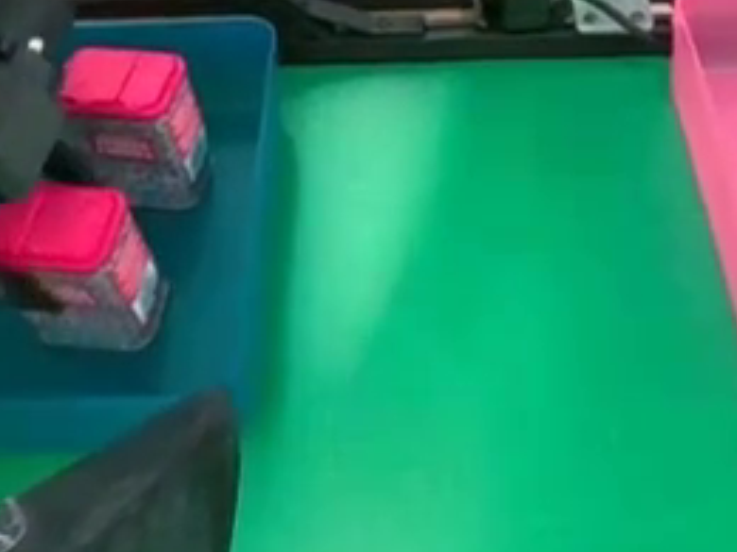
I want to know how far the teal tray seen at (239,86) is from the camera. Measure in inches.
22.7 in.
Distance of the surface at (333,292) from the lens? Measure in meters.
0.516 m.
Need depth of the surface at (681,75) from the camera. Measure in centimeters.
54.6 cm.
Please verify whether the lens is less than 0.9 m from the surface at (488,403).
Yes.
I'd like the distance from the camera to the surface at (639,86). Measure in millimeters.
589 mm.
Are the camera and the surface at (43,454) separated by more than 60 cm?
No.
